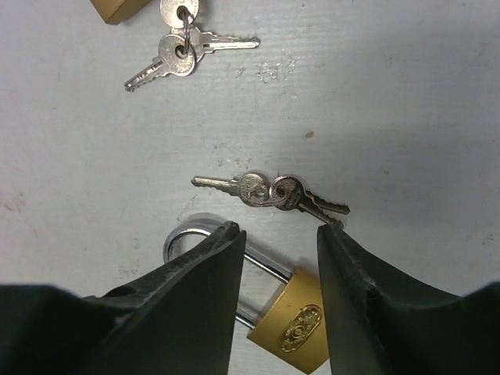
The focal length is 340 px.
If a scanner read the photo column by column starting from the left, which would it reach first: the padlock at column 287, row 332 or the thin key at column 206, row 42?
the thin key

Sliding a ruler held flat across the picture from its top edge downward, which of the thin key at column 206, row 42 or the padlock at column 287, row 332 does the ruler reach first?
the thin key

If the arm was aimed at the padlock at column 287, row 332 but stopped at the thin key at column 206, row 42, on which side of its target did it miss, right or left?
left

